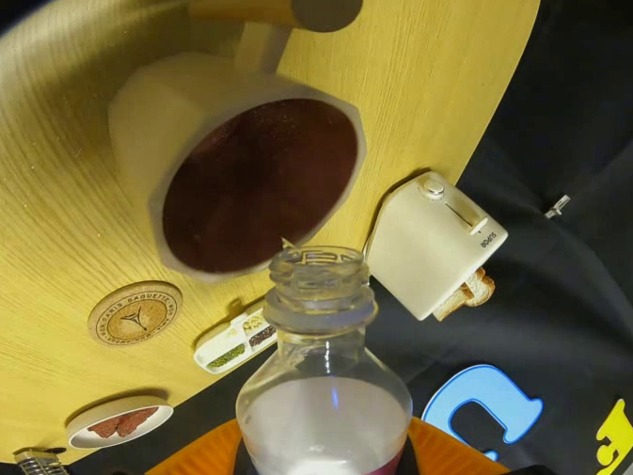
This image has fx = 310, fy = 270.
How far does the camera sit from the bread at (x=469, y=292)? 38.0 cm
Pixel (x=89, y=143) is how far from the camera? 13.0 cm
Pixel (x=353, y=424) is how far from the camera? 7.4 cm
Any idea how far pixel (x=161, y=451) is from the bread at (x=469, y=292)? 75.6 cm
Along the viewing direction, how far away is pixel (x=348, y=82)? 22.9 cm
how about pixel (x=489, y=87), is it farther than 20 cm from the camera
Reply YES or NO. YES
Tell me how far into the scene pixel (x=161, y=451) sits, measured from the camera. 47.6 cm
